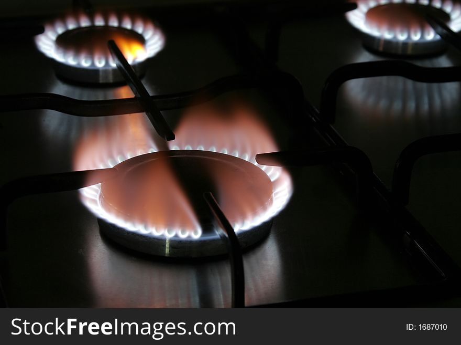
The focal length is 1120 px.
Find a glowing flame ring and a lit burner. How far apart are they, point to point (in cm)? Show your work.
Glowing flame ring: at (195, 233), depth ≈ 59.9 cm
Lit burner: at (183, 180), depth ≈ 63.4 cm
Offset across the image ≈ 2.9 cm
Depth offset = 63.4 - 59.9 = 3.5 cm
Total distance = √(offset across the image² + depth offset²) = √(2.9² + 3.5²) = 4.5 cm
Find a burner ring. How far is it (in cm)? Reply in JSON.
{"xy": [194, 175], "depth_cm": 64.0}
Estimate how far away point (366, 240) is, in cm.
64.2
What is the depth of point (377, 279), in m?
0.611
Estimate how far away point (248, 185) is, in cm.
63.7
